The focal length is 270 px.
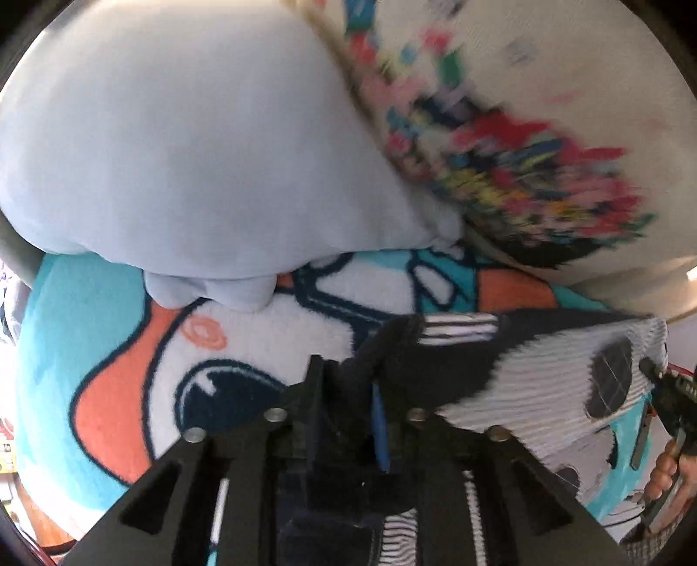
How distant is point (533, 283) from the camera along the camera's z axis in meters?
0.240

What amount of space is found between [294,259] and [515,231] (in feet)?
0.460

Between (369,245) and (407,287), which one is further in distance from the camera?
(407,287)

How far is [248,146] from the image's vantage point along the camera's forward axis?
0.281ft

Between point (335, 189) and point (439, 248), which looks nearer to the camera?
point (335, 189)

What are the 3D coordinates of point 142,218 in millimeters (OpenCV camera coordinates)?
(-88, -32, 88)

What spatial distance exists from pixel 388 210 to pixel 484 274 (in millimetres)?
134

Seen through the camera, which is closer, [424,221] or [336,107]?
[336,107]

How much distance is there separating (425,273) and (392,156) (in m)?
0.107

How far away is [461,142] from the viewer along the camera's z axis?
0.101 metres

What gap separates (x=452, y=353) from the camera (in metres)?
0.162

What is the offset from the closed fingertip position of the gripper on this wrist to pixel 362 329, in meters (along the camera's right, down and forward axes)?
(0.012, -0.008, 0.060)

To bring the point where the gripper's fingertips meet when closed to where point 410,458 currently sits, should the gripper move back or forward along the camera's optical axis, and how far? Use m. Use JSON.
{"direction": "back", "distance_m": 0.067}

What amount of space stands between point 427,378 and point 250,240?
13.5 centimetres

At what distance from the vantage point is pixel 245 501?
0.141ft

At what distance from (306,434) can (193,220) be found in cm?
9.5

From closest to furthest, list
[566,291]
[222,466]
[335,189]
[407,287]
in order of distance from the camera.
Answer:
[222,466] → [335,189] → [407,287] → [566,291]

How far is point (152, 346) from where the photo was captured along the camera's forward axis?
154 mm

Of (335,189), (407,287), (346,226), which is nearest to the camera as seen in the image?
(335,189)

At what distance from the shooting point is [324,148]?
0.328ft

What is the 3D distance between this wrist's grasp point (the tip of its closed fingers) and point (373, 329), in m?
0.065

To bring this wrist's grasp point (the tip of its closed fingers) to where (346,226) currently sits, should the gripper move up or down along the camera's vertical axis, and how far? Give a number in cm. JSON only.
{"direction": "up", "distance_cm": 7.0}

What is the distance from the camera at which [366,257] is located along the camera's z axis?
20.7 cm

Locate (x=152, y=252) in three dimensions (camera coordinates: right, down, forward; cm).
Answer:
(-9.6, -2.0, 10.7)

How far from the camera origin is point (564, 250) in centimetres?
13.4

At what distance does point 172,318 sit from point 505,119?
0.226 meters

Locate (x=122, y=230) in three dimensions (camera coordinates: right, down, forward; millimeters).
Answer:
(-102, -28, 88)
